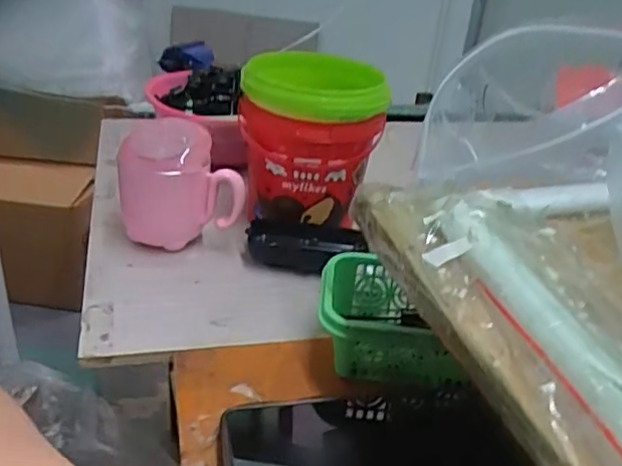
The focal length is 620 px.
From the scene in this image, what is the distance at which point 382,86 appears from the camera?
0.54 metres

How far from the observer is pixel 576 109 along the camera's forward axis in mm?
419

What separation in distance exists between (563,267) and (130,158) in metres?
0.35

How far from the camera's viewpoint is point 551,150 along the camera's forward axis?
1.451 feet

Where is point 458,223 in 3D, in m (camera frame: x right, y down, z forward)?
(0.078, -0.005, 0.330)

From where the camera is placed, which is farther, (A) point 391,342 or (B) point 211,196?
(B) point 211,196

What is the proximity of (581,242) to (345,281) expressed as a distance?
0.567 ft

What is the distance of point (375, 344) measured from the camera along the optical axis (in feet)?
1.34

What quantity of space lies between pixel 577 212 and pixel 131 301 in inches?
13.22

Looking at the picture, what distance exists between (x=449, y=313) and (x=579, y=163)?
22.9 cm

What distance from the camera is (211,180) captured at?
1.739 ft

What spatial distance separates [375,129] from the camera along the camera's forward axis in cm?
54.7

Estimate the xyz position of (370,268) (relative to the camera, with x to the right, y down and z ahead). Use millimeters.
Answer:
(45, 27, 467)

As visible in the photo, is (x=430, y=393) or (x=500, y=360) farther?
(x=430, y=393)

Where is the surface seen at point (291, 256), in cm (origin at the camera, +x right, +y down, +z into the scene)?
(-1.7, 2.1, 55.9)

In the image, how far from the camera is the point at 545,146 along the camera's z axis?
1.432ft

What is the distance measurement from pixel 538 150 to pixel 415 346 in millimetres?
165

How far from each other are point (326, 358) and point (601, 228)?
0.696 ft

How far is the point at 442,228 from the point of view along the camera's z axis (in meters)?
0.33

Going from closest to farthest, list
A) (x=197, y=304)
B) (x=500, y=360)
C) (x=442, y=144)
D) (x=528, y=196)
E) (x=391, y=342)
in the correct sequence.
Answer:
(x=500, y=360)
(x=528, y=196)
(x=391, y=342)
(x=197, y=304)
(x=442, y=144)

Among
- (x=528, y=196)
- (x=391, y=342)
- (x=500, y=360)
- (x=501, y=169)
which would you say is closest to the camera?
(x=500, y=360)

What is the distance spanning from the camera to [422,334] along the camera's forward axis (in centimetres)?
40.1
